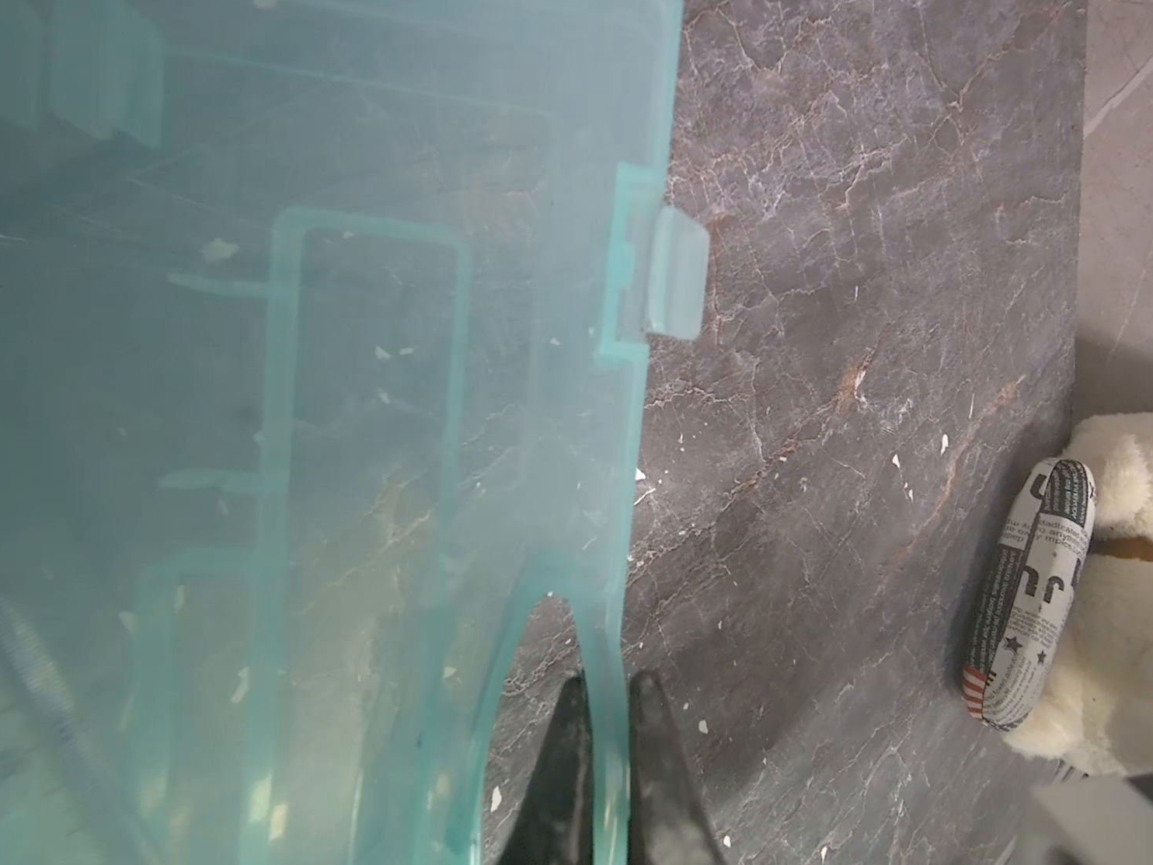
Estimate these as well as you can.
Input: The newspaper-print roll is the goal: which vertical direction on screen gets the teal translucent case located at column 283, row 252 there?
Output: Down
Input: As the image shows it, is the teal translucent case located at column 283, row 252 left or right of the newspaper-print roll?
Output: Left
Input: i need to know: does the teal translucent case located at column 283, row 252 go farther from the camera or closer to the camera when it's moved to the newspaper-print roll?
Output: Farther
